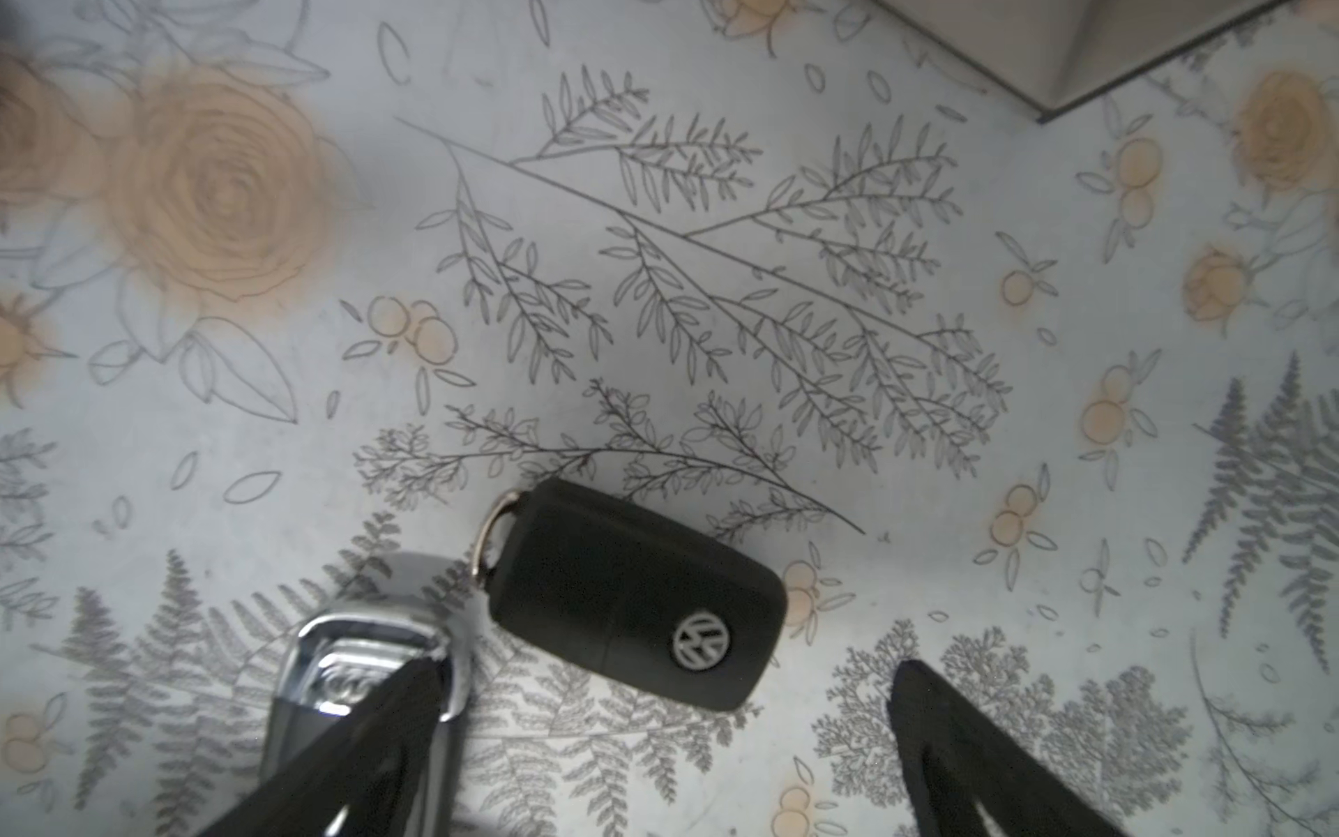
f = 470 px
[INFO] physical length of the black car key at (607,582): 71 mm.
